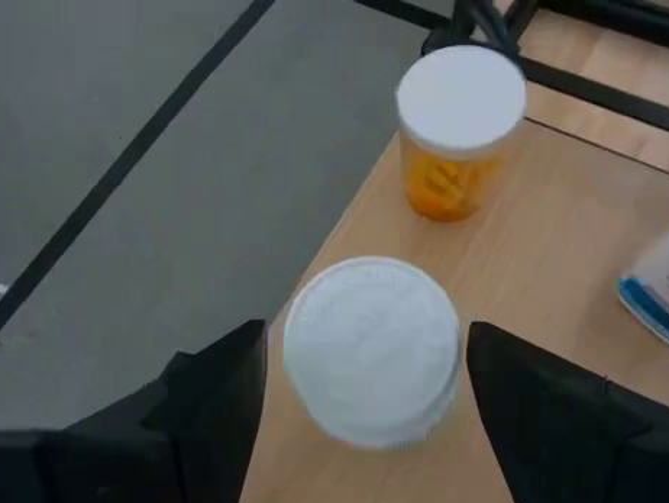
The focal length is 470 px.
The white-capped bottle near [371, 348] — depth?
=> 10.9 cm
